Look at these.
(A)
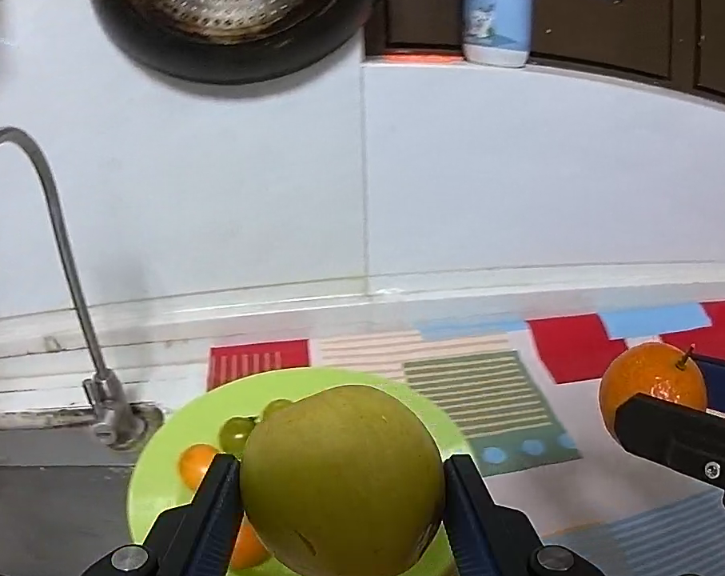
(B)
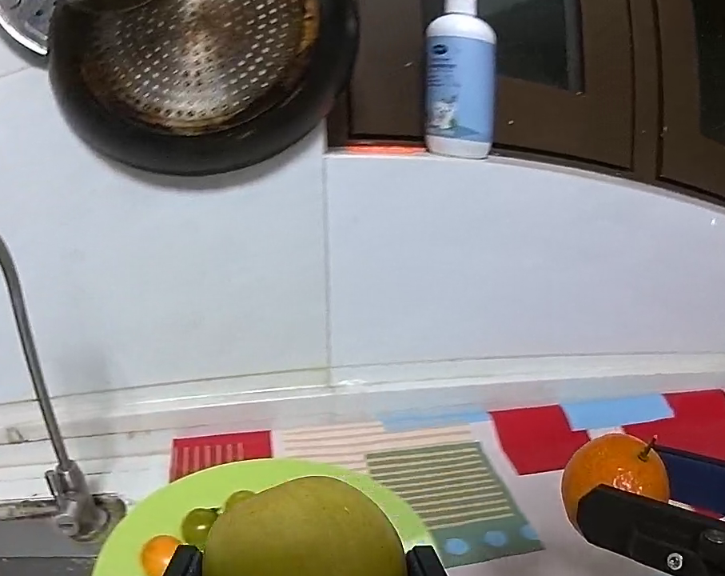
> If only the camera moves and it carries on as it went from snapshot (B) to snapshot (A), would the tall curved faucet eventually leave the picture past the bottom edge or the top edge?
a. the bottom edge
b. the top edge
b.
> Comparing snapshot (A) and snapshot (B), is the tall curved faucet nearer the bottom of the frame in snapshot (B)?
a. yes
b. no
a.
